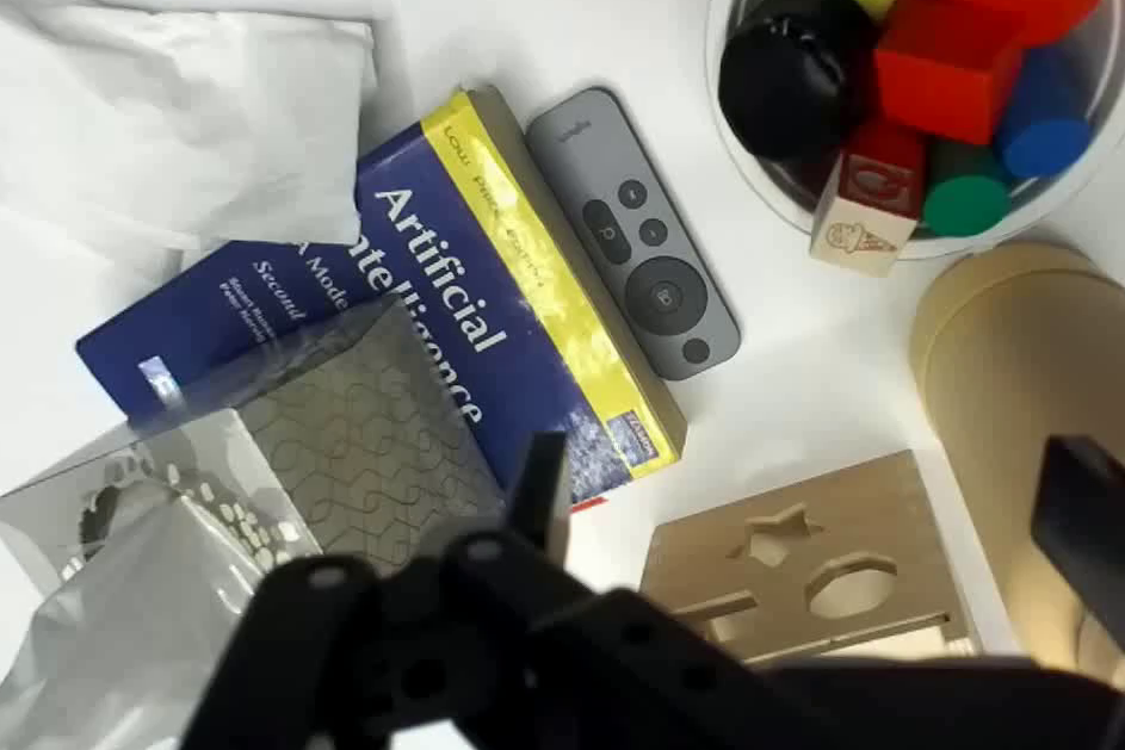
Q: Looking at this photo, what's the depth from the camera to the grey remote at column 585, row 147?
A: About 39.0 centimeters from the camera.
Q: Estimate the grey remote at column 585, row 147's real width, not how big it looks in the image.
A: I'd estimate 4.5 centimeters.
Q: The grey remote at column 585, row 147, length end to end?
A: I'd guess 13.8 centimeters.
